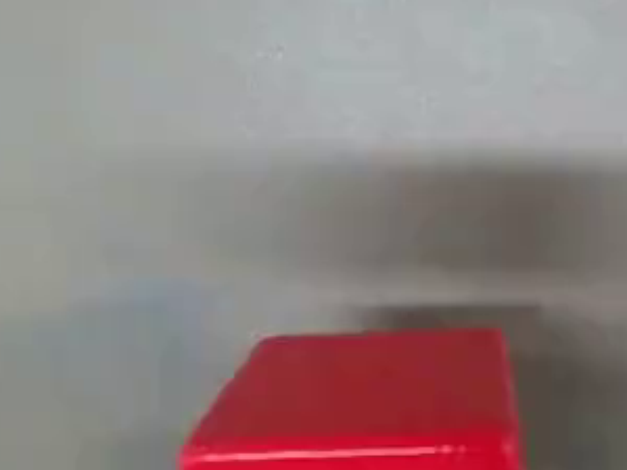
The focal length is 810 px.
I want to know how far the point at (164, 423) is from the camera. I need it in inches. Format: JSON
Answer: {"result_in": 9.4}
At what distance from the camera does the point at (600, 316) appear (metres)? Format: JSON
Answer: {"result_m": 0.209}
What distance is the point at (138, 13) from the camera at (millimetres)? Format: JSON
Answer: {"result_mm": 227}
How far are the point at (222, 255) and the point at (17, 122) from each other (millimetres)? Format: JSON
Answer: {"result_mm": 67}
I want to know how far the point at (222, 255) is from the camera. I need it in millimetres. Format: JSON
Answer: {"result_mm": 229}
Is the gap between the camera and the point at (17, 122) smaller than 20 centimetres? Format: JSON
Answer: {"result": false}
